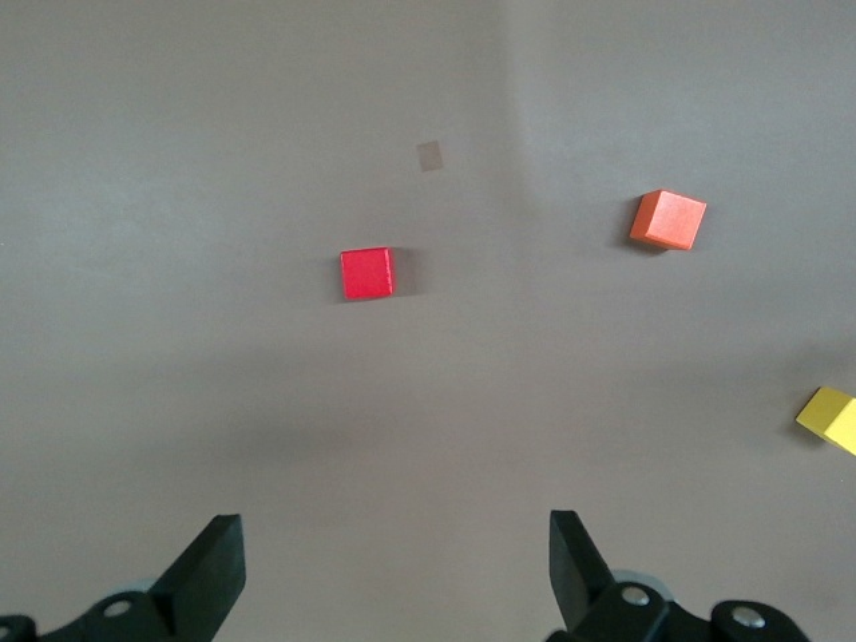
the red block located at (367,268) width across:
0.052 meters
